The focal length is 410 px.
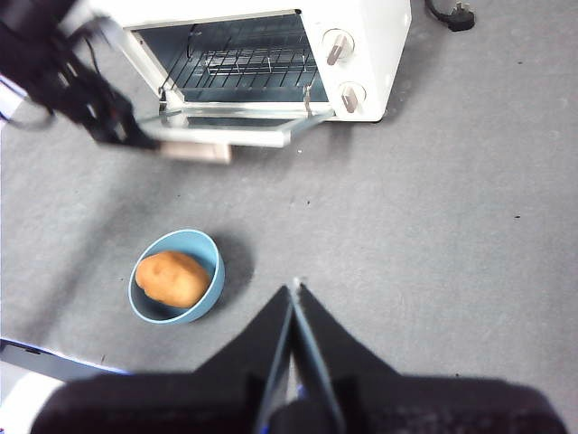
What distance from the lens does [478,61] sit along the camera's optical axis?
589mm

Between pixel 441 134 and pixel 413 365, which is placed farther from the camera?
pixel 441 134

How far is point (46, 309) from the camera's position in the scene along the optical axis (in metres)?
0.589

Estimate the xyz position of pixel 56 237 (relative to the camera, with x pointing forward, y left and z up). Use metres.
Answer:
(0.663, 0.388, -0.035)

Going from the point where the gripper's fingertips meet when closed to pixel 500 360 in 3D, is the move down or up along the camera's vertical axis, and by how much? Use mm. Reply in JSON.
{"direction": "down", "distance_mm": 112}

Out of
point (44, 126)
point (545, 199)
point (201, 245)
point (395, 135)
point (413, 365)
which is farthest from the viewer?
point (44, 126)

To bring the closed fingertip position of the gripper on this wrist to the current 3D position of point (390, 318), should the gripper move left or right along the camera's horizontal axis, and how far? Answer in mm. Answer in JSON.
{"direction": "right", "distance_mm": 102}

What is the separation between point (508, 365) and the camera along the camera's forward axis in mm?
385

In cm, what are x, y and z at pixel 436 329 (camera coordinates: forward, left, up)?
(42.1, -14.4, -11.7)

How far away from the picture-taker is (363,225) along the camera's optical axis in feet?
1.665

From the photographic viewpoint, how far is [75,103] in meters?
0.437

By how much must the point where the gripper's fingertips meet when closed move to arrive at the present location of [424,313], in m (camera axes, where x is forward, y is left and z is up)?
(0.299, -0.135, -0.078)

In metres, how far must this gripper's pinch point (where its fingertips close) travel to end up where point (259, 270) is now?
0.392

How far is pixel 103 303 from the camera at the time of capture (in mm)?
566

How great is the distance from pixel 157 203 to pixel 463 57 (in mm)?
510

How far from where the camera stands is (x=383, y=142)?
56.4 centimetres

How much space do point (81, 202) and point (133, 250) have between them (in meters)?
0.166

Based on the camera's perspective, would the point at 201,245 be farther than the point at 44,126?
No

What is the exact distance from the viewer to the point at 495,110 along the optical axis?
0.536 metres

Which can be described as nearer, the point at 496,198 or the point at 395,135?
the point at 496,198

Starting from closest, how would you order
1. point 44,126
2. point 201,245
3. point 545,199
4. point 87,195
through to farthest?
point 545,199
point 201,245
point 87,195
point 44,126

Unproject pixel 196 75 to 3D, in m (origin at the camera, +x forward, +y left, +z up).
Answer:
(0.623, 0.152, 0.214)

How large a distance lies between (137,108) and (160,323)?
1.613 feet

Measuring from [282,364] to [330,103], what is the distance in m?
0.486

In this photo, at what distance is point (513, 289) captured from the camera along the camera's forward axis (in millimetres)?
418

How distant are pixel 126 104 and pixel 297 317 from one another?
45.1 cm

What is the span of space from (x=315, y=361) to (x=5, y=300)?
0.706 metres
